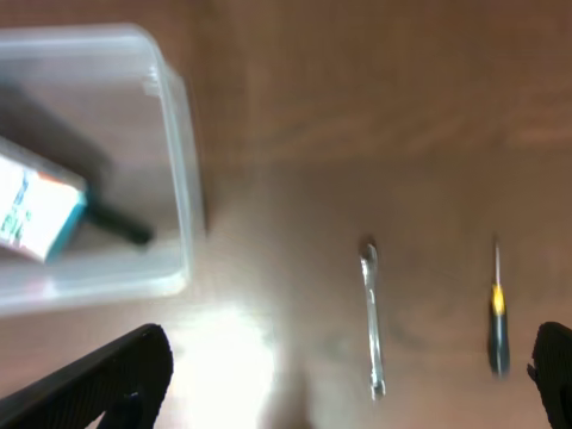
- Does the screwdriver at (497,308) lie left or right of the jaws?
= right
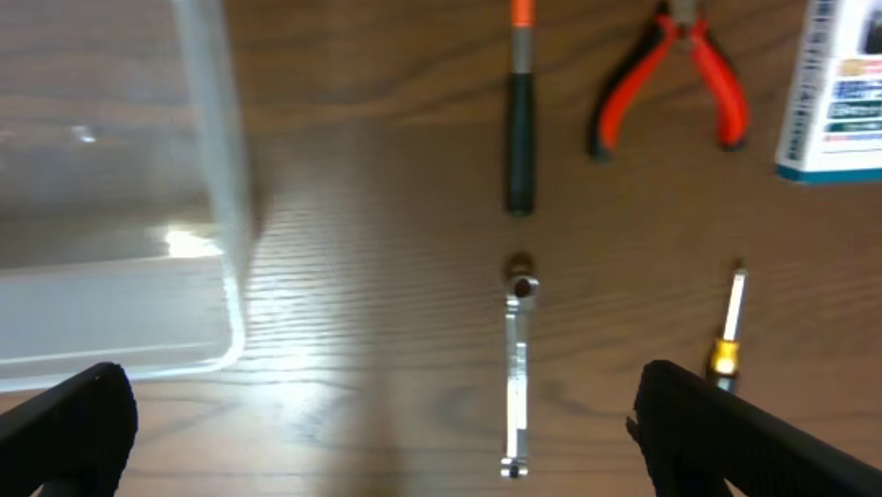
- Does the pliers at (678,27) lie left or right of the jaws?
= right
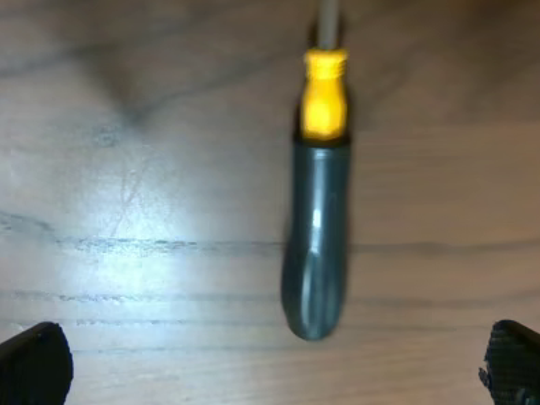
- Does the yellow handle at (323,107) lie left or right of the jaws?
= right
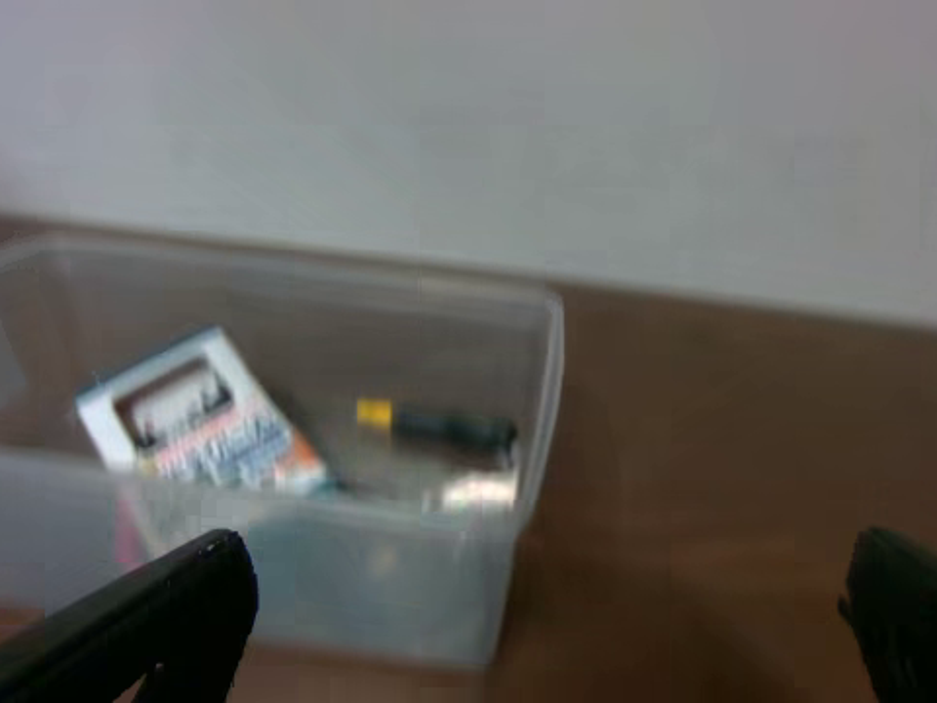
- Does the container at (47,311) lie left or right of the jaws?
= left
